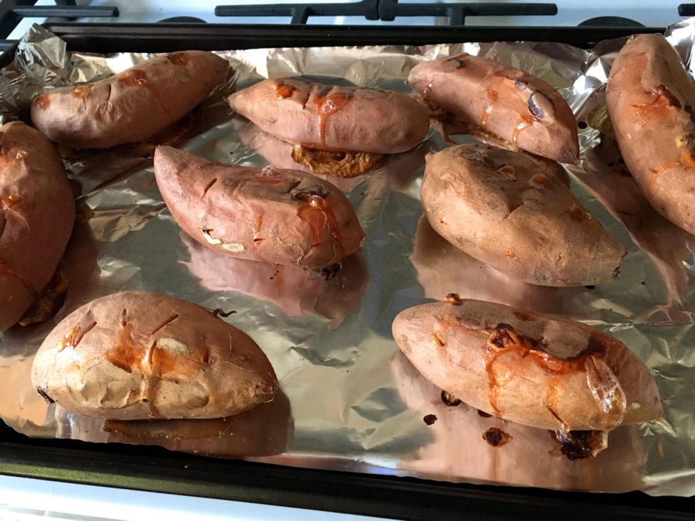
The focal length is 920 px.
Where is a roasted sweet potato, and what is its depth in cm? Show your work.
Position in the image: (528, 365)
Opposite edges: (393, 327), (660, 403)
Apparent span = √((660 − 393)² + (403 − 327)²) = 278 px
Real span ≈ 15.0 cm
Distance from the camera = focal length × real span ÷ apparent span = 920 × 15.0 ÷ 278 = 49.6 cm
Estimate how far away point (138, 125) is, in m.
0.67
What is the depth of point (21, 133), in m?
0.64
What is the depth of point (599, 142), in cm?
66.6
